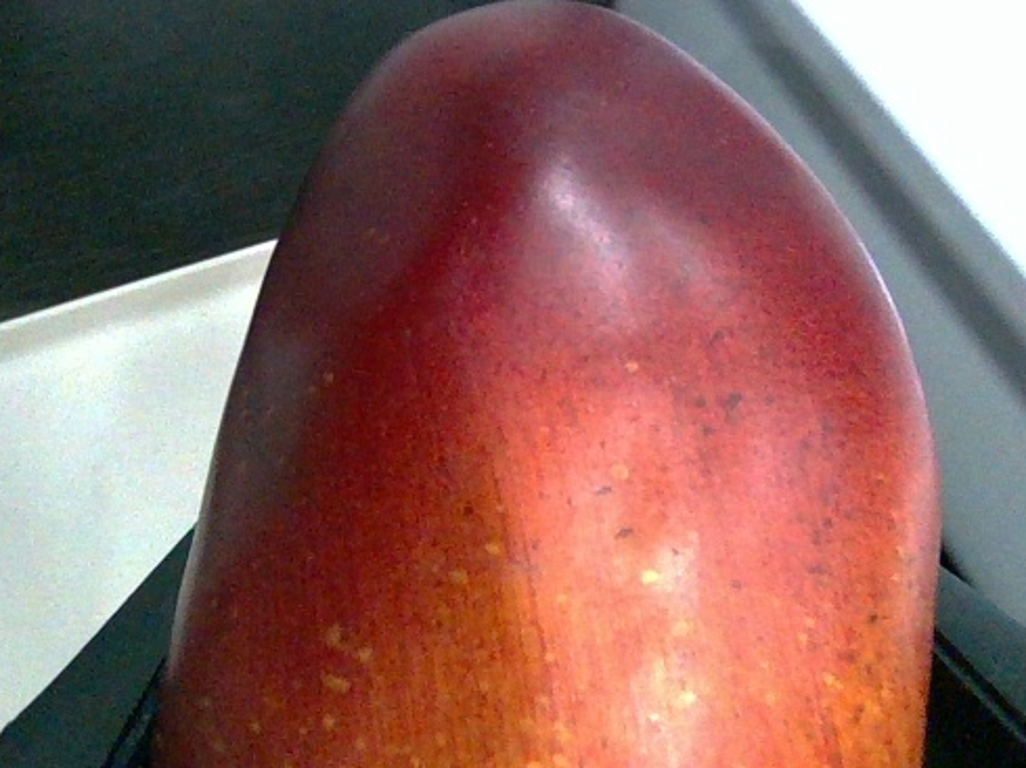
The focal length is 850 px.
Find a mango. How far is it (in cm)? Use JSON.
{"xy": [581, 453], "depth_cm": 5.8}
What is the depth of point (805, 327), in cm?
6.4
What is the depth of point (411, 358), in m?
0.062
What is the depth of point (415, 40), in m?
0.084
